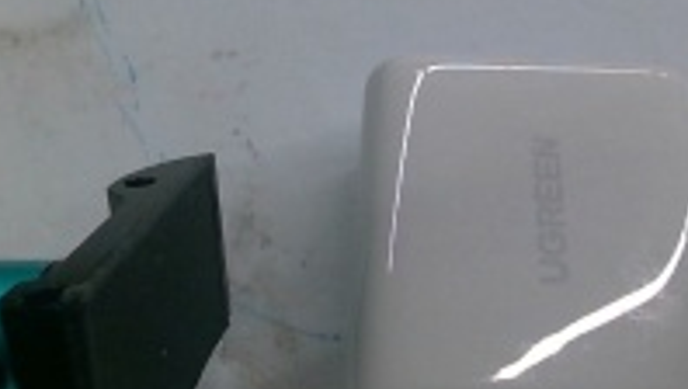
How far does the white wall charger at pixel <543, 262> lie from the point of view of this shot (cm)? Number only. 8.5
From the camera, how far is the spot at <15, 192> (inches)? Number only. 5.0
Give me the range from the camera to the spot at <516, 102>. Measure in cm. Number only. 9.7
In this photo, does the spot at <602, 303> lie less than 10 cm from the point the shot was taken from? Yes
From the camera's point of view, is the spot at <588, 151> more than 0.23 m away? No
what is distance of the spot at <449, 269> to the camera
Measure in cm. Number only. 8.5
